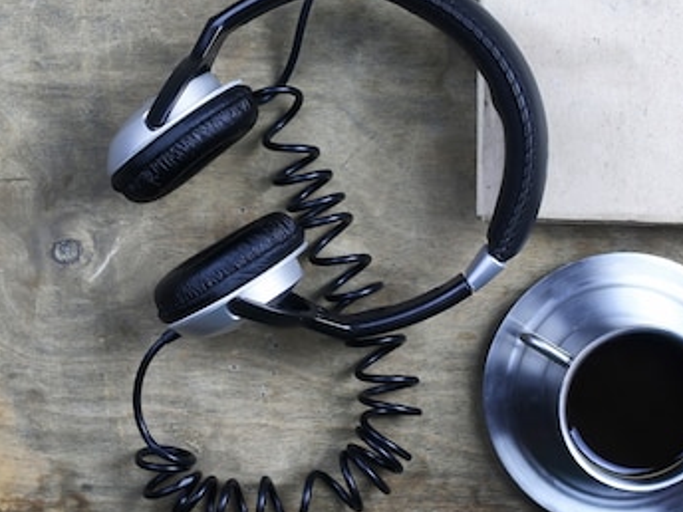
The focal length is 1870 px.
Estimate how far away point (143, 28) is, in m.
0.934
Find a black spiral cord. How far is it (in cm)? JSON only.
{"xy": [378, 385], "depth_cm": 93.1}
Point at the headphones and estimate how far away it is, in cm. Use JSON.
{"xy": [280, 237], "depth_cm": 87.4}
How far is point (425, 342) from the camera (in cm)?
93.5
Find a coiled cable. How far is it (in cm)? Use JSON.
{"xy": [267, 495], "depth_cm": 93.0}
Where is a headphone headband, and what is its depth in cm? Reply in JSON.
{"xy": [505, 100], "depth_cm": 85.5}
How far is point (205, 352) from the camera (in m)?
0.938
